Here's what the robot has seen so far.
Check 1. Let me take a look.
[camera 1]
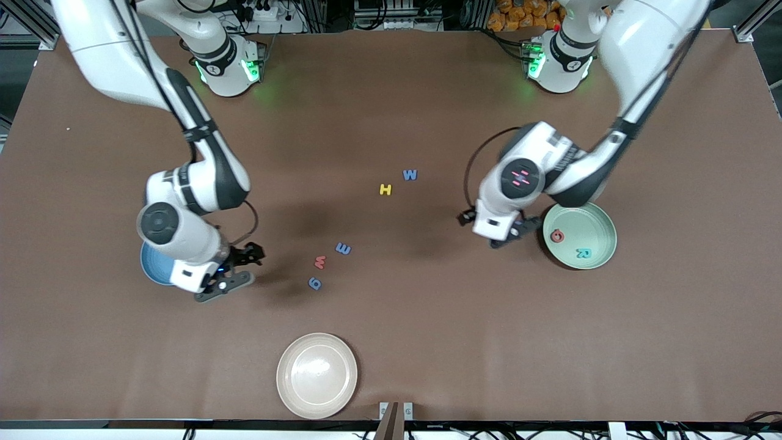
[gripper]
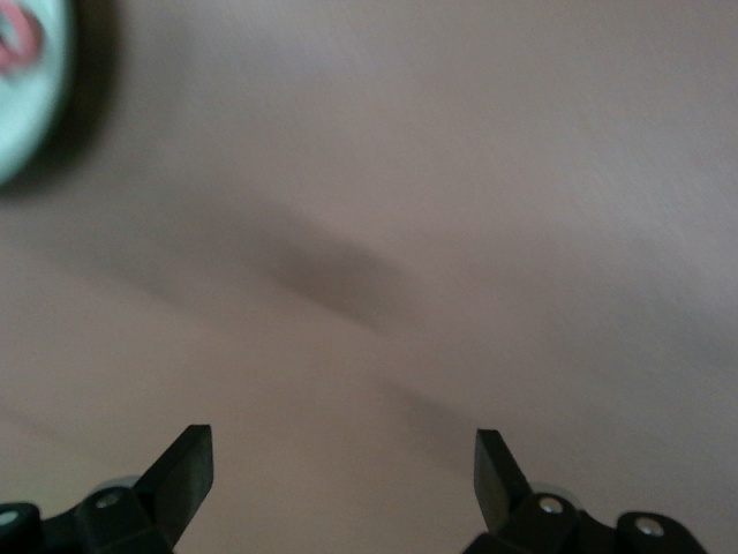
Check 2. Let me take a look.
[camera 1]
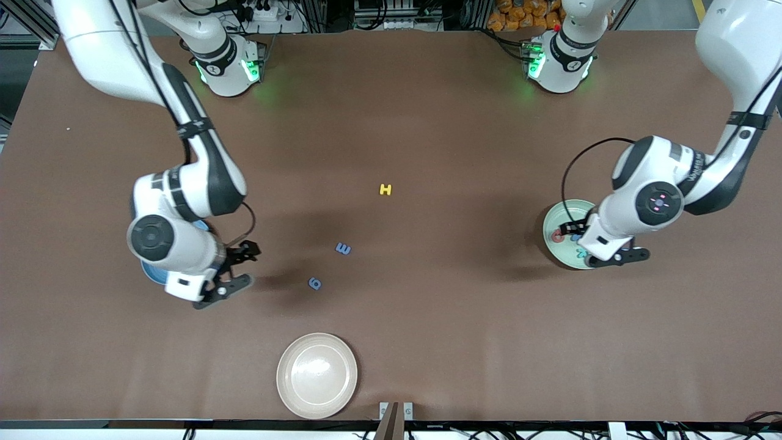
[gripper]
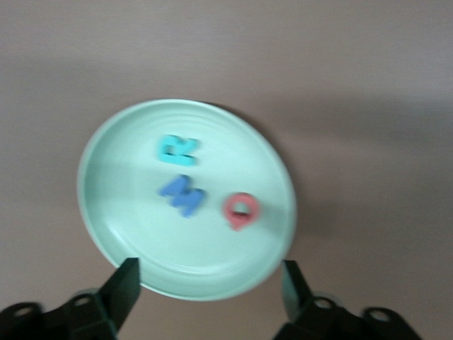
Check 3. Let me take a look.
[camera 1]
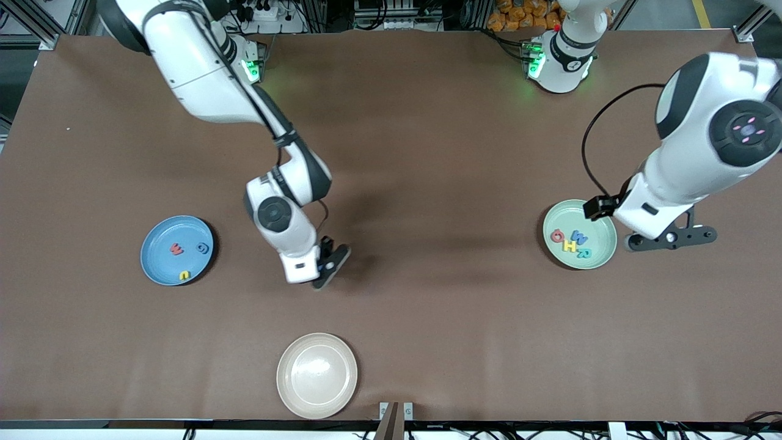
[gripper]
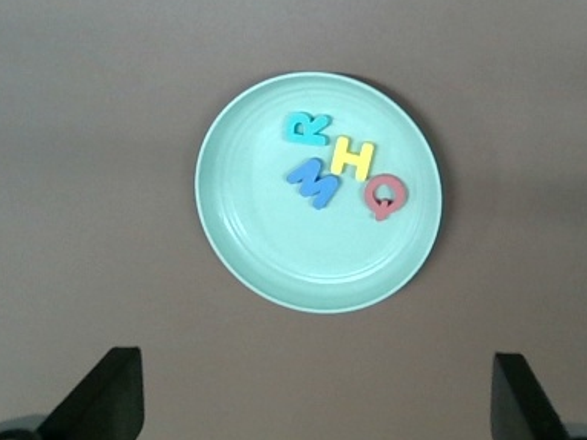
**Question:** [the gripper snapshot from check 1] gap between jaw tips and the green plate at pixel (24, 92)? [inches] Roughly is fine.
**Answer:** 9 inches.

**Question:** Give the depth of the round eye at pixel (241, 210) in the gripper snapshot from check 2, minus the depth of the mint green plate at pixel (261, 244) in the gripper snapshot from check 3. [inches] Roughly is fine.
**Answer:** -10 inches.

